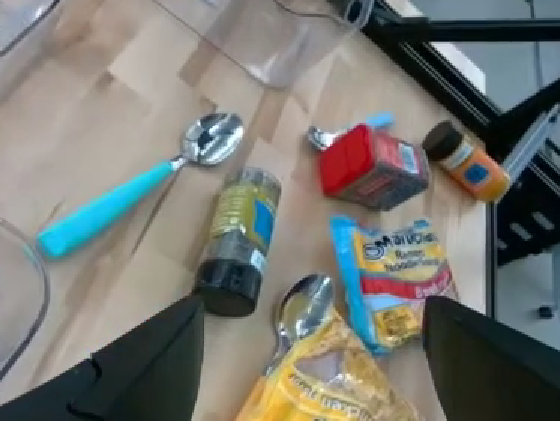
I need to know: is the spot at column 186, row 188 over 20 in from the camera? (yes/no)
No
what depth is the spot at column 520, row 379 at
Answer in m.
0.071
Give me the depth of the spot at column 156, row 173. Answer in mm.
345
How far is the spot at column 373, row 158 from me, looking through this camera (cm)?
42.0
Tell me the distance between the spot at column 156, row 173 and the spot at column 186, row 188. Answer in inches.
1.2
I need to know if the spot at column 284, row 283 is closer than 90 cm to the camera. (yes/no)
Yes
